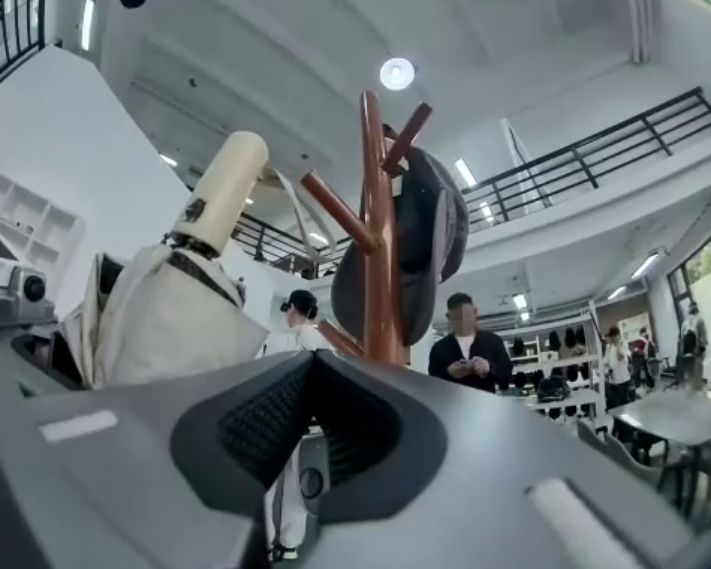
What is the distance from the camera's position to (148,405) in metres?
0.046

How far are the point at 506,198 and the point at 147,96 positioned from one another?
23.631ft

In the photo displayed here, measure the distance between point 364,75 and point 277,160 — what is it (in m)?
2.965

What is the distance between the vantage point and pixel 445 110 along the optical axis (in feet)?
11.337

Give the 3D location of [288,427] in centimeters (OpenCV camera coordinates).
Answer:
(-2.7, 6.4, 9.1)

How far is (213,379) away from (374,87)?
486.8 centimetres

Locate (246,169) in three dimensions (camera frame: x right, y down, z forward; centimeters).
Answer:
(-6.6, -6.9, 11.5)

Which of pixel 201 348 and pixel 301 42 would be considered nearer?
pixel 201 348

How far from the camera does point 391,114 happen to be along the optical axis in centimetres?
371.0

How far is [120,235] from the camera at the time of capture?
111.5cm

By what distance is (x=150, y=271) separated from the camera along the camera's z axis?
0.067 meters

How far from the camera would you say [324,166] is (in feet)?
16.914

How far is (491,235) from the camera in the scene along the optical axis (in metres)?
2.635

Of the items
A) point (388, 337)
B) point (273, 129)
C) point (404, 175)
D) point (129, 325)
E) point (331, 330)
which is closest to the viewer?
point (129, 325)

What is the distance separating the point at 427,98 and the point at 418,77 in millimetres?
441

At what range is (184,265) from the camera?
0.252 feet

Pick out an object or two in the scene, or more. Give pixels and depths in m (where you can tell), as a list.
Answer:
- coat rack (377, 243): 0.220 m
- dark cap (430, 243)
- umbrella (160, 303): 0.067 m

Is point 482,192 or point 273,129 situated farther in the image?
point 273,129
